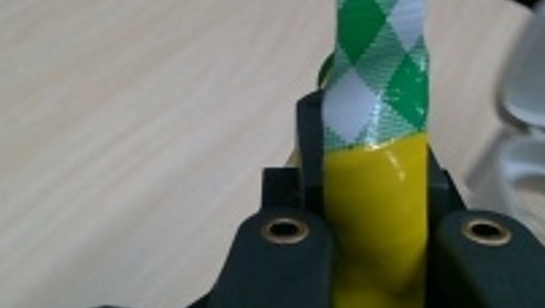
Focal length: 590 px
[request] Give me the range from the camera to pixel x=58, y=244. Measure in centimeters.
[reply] approx. 32.8 cm
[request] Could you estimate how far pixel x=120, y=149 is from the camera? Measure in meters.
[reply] approx. 0.377 m
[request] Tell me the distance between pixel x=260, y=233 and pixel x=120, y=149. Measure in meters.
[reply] approx. 0.317 m
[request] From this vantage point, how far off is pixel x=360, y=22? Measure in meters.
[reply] approx. 0.082 m
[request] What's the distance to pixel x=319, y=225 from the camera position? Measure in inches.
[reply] approx. 3.0 in
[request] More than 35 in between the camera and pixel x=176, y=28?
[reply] no
